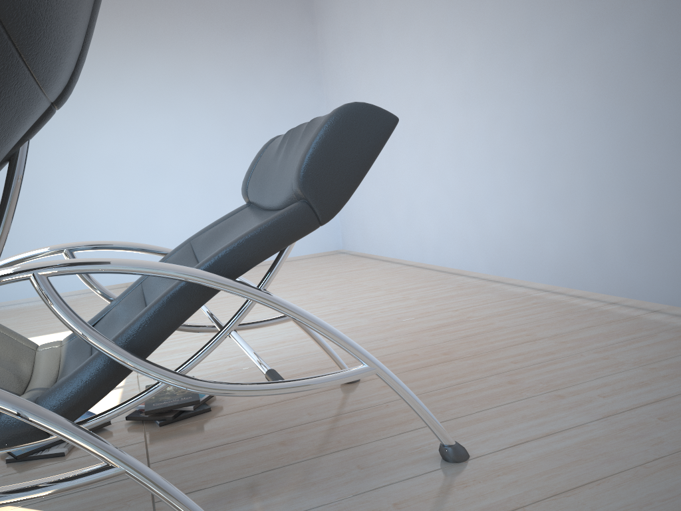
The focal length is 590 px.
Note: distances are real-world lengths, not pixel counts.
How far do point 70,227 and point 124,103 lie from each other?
1302mm

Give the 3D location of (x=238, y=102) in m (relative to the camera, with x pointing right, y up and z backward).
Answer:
(-1.06, 1.58, -6.10)

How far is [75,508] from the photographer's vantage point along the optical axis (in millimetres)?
1544

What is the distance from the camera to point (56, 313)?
47.3 inches

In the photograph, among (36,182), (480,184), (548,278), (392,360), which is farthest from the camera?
(36,182)

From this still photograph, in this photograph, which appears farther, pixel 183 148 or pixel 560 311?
pixel 183 148

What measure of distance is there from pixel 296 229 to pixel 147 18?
17.0 feet

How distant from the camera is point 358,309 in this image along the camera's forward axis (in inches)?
141

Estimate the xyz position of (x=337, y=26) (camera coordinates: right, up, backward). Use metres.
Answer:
(-0.03, 2.26, -5.81)

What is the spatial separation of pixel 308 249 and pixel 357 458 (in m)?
4.90

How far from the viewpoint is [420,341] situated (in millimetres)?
2721

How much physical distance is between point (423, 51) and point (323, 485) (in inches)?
142

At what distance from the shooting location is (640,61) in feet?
8.70

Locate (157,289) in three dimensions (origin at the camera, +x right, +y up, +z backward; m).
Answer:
(-0.55, -0.10, -1.75)

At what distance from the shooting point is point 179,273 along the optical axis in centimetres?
128

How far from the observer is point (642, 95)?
2.67 m

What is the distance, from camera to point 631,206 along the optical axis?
282 cm

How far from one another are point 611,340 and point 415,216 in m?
2.60

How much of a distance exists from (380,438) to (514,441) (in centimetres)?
38

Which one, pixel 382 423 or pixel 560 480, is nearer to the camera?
pixel 560 480

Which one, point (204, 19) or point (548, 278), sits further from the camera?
point (204, 19)

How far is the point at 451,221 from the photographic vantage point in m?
4.35

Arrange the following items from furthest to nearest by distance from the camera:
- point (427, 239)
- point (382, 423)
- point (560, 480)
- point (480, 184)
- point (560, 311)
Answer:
point (427, 239) → point (480, 184) → point (560, 311) → point (382, 423) → point (560, 480)
